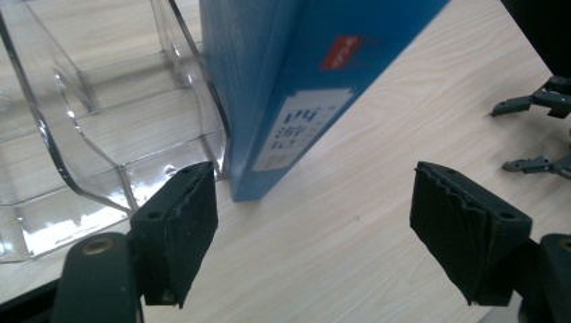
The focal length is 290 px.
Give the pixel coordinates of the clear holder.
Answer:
(101,135)

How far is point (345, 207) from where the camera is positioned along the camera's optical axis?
0.962ft

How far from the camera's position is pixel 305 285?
263mm

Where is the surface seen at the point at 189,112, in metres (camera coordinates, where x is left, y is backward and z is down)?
(0.093, -0.280, -0.048)

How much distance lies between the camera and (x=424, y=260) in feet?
0.982

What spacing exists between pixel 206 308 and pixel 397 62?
342 millimetres

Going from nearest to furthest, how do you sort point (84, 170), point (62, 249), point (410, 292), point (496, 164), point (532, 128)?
point (84, 170)
point (62, 249)
point (410, 292)
point (496, 164)
point (532, 128)

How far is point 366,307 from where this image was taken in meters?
0.272

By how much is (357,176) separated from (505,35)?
34.4 centimetres

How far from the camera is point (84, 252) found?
0.201ft

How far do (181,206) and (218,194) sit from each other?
7.71 inches

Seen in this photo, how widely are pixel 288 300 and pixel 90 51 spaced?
0.962ft

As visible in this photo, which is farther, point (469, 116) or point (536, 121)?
point (536, 121)

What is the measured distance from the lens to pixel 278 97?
0.278 feet

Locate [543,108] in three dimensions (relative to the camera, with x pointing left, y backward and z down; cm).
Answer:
(-35.9, -40.5, -7.5)

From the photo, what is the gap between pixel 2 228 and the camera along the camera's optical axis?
0.220 m

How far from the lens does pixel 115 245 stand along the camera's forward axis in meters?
0.063

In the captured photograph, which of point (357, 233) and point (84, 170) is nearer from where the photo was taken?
point (84, 170)
